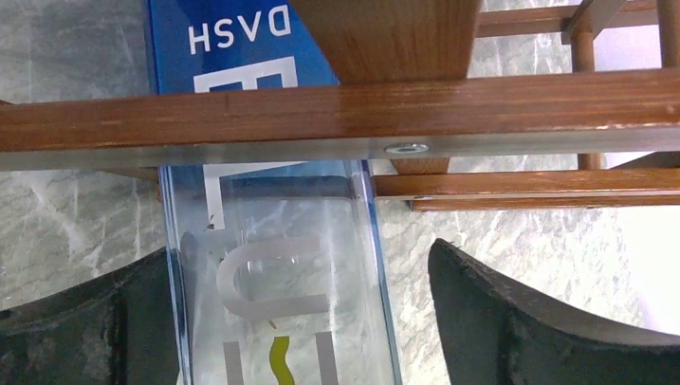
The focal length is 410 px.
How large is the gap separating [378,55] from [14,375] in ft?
0.240

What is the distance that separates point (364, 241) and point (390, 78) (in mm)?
50

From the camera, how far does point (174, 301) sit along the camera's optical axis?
10.4 cm

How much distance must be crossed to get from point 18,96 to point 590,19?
31.1 cm

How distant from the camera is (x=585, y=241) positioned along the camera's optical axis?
422 millimetres

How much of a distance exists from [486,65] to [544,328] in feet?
1.039

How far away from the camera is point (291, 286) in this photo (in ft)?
0.334

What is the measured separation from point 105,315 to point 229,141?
5.0 cm

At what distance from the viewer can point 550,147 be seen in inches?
2.71

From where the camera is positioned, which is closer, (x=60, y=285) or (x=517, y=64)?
(x=60, y=285)

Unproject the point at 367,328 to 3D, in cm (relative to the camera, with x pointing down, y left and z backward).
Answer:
(3.4, -0.7, -10.2)

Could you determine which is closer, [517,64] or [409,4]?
[409,4]

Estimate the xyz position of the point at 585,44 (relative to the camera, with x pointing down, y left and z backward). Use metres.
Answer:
(-0.096, -0.158, -0.266)

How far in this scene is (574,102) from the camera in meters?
0.062

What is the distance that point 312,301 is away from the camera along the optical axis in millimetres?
102

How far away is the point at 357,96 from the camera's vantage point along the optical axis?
6.6cm

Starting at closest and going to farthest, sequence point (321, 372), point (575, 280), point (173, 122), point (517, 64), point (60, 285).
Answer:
1. point (173, 122)
2. point (321, 372)
3. point (60, 285)
4. point (517, 64)
5. point (575, 280)

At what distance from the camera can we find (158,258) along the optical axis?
0.382ft

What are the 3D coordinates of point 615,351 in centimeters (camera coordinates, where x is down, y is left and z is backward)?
(2.1, -3.7, -5.5)

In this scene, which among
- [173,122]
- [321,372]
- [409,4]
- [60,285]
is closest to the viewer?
[409,4]

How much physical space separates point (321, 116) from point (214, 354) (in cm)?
6.9

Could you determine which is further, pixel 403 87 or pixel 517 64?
pixel 517 64

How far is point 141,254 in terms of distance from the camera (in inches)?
7.25
